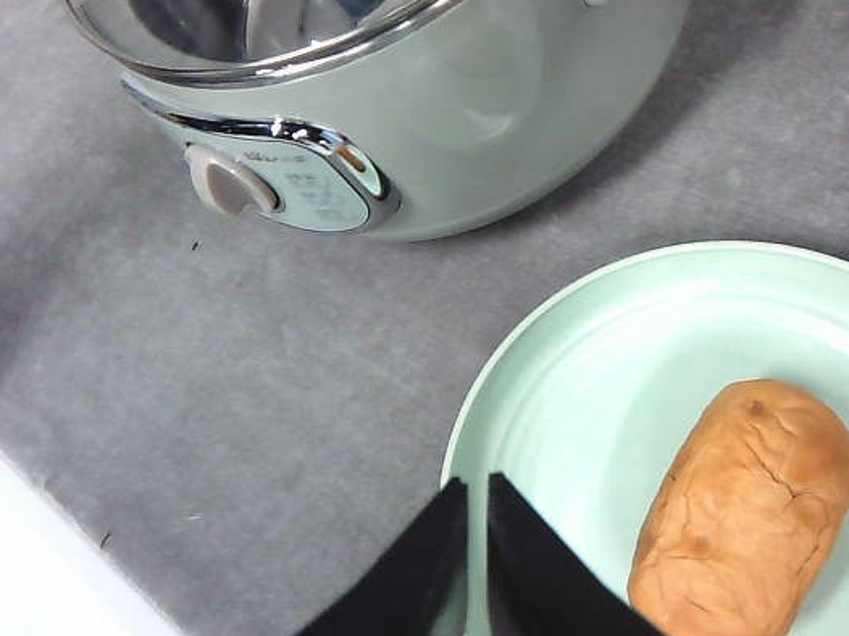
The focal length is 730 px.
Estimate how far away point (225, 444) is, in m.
0.357
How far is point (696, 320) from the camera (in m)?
0.290
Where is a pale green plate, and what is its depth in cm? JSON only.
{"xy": [591, 394], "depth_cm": 29.6}
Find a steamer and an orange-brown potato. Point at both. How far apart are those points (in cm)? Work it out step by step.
Steamer: pixel (478, 102), depth: about 25.3 cm
Orange-brown potato: pixel (748, 515), depth: about 21.7 cm
Difference in the image plane: about 15.6 cm
Depth difference = 25.3 - 21.7 = 3.6 cm
Straight-line distance = sqrt(difference in the image plane^2 + depth difference^2) = sqrt(15.6^2 + 3.6^2) = 16.0 cm
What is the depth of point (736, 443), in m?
0.226
